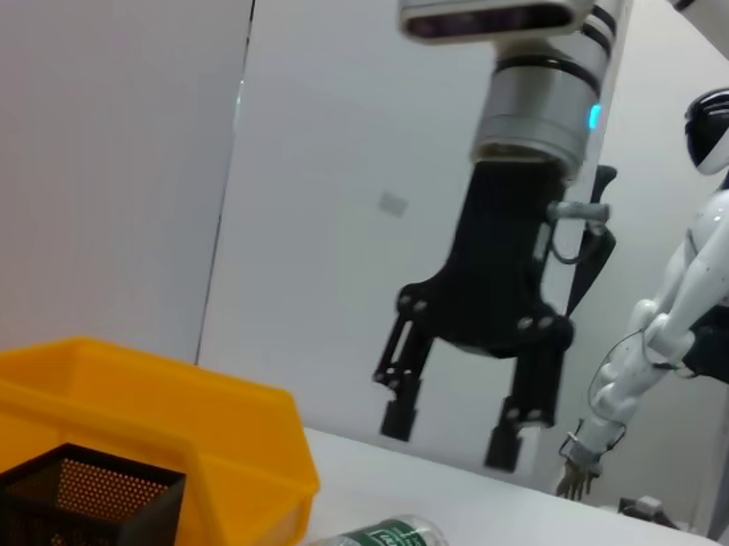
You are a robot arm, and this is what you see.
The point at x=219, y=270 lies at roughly 93.5 centimetres from the camera.
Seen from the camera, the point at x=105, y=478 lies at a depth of 42.7 centimetres.
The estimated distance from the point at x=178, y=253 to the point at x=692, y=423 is 212.4 centimetres.
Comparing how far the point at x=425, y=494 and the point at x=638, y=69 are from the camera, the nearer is the point at x=425, y=494.
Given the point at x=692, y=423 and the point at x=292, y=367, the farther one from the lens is the point at x=692, y=423.
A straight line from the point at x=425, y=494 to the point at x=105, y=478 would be 39.5 centimetres long.
